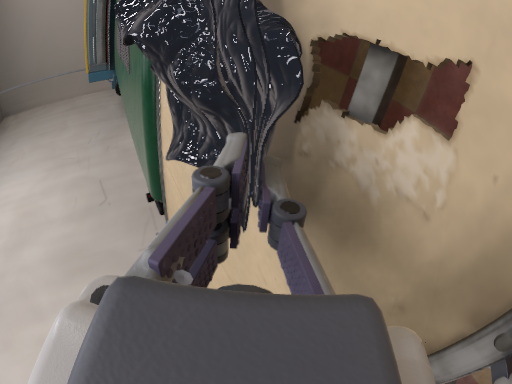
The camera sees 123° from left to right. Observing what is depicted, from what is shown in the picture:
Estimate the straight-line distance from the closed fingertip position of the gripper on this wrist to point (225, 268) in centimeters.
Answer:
23.1

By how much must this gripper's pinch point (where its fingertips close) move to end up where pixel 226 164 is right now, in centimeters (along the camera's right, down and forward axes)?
(-1.0, -0.6, -3.3)

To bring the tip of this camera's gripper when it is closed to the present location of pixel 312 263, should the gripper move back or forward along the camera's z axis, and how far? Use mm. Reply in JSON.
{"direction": "back", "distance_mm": 58}

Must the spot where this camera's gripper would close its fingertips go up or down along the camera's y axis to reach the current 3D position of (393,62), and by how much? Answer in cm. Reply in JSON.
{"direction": "up", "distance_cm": 5.4}

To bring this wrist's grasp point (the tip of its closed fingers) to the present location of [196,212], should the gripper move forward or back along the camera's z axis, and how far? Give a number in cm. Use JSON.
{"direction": "back", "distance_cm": 6.1}

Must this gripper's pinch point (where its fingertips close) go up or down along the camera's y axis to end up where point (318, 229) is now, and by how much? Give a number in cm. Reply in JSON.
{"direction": "down", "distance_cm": 3.0}

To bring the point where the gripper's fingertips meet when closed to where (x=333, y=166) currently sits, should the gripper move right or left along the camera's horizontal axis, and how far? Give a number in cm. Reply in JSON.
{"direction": "right", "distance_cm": 4.5}

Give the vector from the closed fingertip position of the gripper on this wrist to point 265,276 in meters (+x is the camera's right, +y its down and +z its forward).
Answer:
(0.011, 0.090, 0.097)

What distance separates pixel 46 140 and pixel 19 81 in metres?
1.51

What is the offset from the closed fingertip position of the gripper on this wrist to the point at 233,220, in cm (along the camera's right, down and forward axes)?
(-0.8, 1.9, -2.3)

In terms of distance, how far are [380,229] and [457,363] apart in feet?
0.30

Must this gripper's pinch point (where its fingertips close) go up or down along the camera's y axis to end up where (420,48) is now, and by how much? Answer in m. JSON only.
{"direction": "up", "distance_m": 0.052}

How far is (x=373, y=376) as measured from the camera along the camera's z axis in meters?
0.01

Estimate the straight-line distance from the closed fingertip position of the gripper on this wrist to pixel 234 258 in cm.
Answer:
18.0

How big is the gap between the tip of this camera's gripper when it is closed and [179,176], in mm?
318

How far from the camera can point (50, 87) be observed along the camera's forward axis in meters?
2.30

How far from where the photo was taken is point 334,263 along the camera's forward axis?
144 mm

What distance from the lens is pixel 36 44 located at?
1.78 m

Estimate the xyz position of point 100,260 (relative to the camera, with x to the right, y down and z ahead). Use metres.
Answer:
(-0.872, 0.384, 1.109)

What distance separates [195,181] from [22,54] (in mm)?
3985
